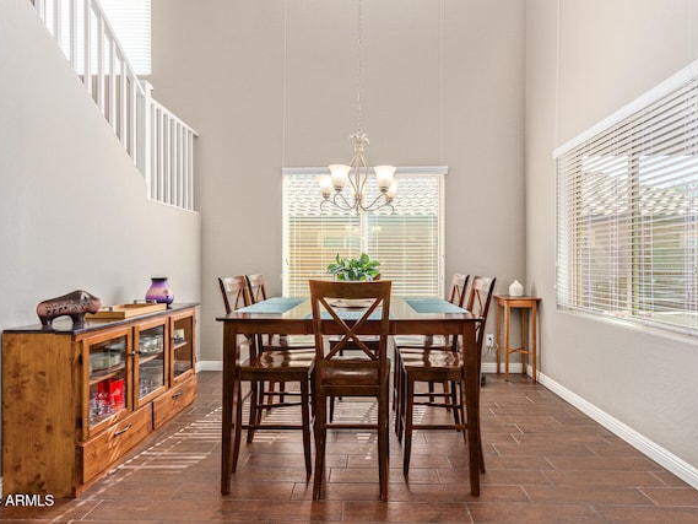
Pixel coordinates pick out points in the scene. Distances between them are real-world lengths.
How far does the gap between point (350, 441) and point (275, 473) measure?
0.59 meters

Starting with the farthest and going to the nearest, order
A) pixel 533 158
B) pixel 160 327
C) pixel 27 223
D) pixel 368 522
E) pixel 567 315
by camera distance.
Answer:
1. pixel 533 158
2. pixel 567 315
3. pixel 160 327
4. pixel 27 223
5. pixel 368 522

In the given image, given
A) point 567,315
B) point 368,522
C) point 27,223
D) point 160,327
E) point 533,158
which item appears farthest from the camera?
point 533,158

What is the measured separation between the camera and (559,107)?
3.98 meters

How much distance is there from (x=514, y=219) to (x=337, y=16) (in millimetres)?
2758

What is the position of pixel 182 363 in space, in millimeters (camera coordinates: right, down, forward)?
(-1233, 754, 3546)

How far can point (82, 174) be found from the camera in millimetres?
2896

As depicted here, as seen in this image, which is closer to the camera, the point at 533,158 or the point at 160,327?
the point at 160,327

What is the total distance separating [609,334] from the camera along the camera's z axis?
10.4ft

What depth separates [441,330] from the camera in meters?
2.40

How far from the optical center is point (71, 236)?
278 centimetres

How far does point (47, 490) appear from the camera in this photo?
2.24 meters

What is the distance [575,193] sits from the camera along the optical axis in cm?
379

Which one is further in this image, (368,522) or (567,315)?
(567,315)

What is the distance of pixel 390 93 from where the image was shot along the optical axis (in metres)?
4.86

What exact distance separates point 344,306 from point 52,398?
1594mm

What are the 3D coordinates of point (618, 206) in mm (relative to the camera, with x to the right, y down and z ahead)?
(1794, -366, 3117)

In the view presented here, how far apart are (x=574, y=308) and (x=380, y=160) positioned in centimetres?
231

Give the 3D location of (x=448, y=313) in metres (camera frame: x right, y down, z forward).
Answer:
(0.56, 0.29, 2.64)

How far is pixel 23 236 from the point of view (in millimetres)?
2400

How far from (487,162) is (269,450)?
11.4 ft

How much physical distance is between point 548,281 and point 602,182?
1.14 meters
